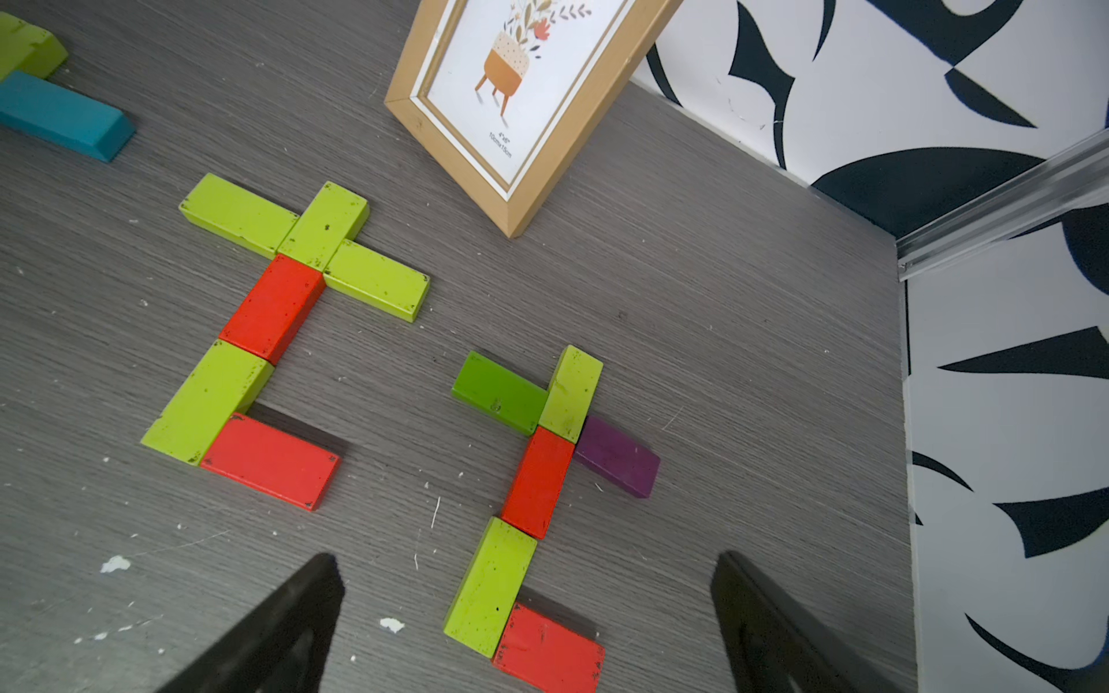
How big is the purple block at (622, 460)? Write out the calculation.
Real size ≈ 5.9 cm
Opposite edges: (580, 434), (654, 480)
Size in pixels = √((654 − 580)² + (480 − 434)²) = 87 px
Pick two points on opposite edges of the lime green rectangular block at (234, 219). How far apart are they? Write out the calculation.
Real size ≈ 3.3 cm
Opposite edges: (226, 238), (248, 191)
Size in pixels = √((248 − 226)² + (238 − 191)²) = 52 px
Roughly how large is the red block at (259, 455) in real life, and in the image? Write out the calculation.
Real size ≈ 6.1 cm
Opposite edges: (217, 438), (327, 485)
Size in pixels = √((327 − 217)² + (485 − 438)²) = 120 px
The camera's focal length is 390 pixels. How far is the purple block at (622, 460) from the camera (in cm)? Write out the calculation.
Depth = focal length × real size ÷ size in pixels = 390 × 5.9 ÷ 87 = 26.4 cm
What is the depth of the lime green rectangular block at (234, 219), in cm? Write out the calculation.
Depth = focal length × real size ÷ size in pixels = 390 × 3.3 ÷ 52 = 24.8 cm
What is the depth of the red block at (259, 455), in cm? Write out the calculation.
Depth = focal length × real size ÷ size in pixels = 390 × 6.1 ÷ 120 = 19.8 cm
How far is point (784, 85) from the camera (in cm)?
39.3
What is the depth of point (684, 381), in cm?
30.7
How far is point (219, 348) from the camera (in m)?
0.216
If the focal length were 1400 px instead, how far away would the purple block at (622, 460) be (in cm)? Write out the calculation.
Depth = focal length × real size ÷ size in pixels = 1400 × 5.9 ÷ 87 = 94.9 cm
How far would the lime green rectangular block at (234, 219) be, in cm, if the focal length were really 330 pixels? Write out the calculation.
Depth = focal length × real size ÷ size in pixels = 330 × 3.3 ÷ 52 = 20.9 cm
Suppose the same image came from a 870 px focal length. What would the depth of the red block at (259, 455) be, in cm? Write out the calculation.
Depth = focal length × real size ÷ size in pixels = 870 × 6.1 ÷ 120 = 44.2 cm
